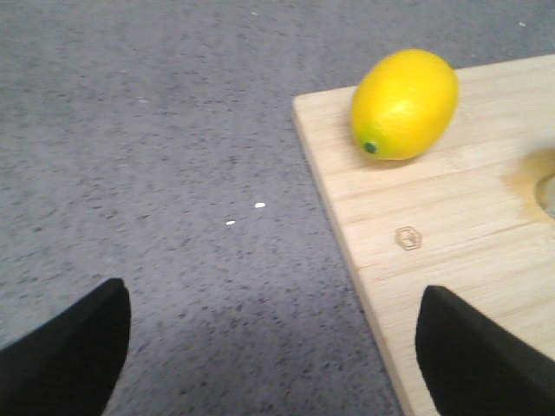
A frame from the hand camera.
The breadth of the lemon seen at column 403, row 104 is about 77 millimeters.
